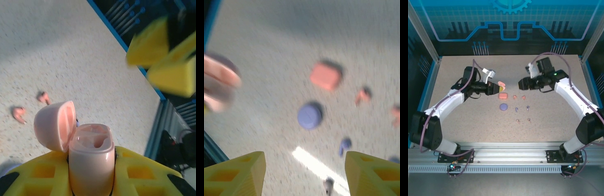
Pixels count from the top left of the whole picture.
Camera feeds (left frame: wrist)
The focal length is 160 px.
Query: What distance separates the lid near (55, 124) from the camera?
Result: Looks like 6.6 cm.
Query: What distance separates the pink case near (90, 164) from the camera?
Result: Looks like 6.1 cm.
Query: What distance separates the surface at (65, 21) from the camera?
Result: Looks like 48.0 cm.
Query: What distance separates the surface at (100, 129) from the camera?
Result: Looks like 8.6 cm.
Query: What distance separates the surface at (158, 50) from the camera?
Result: Looks like 19.7 cm.
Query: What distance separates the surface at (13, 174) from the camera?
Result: Looks like 6.0 cm.
